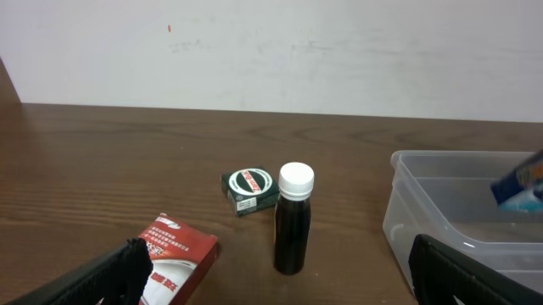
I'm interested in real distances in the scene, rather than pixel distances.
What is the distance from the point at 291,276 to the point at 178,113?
17.60 inches

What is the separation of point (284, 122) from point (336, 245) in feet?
1.062

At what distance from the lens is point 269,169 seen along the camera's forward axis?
0.432 meters

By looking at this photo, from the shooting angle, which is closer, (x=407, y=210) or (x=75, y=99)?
(x=407, y=210)

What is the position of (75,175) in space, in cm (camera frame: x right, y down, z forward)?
(-28.7, 3.3, 39.7)

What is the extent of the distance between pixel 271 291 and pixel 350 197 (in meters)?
0.177

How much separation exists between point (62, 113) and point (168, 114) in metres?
0.219

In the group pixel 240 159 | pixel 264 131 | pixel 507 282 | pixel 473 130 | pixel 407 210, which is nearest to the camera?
pixel 507 282

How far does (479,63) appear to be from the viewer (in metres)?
0.558

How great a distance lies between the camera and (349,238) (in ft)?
1.046

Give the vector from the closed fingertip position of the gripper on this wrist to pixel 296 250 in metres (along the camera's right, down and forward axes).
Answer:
(0.022, 0.057, 0.161)

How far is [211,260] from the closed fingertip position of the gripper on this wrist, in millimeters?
201

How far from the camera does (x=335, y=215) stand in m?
0.351

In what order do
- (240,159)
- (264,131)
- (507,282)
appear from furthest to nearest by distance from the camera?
(264,131)
(240,159)
(507,282)

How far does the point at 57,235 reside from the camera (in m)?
0.304

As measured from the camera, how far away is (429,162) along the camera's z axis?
28.5cm

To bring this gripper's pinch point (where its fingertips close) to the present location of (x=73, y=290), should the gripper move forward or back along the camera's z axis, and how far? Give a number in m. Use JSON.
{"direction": "back", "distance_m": 0.034}

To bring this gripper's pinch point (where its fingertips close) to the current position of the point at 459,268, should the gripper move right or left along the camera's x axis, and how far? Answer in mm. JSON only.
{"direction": "right", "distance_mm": 49}

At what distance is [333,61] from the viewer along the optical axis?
1.840 feet

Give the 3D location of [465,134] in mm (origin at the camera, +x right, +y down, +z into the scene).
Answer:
(399, -39, 568)

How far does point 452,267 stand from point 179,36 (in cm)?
58.2

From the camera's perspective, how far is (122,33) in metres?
0.536

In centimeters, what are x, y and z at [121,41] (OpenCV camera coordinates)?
(-30.3, -22.2, 54.5)

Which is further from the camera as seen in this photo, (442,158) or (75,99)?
(75,99)

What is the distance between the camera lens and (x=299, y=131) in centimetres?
54.6

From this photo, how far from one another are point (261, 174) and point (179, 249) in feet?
0.488

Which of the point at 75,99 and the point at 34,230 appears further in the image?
the point at 75,99
